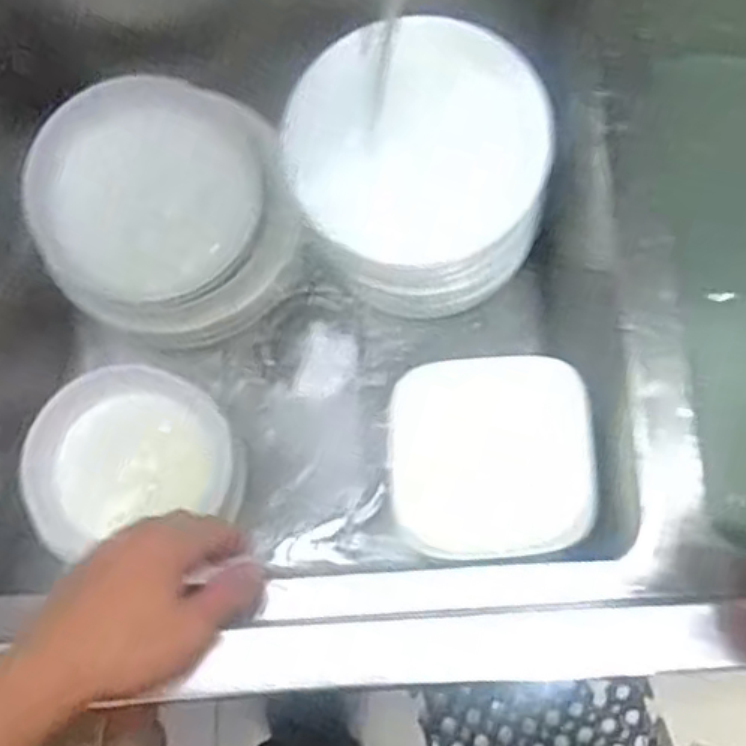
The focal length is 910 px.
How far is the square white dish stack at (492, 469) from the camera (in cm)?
69.6
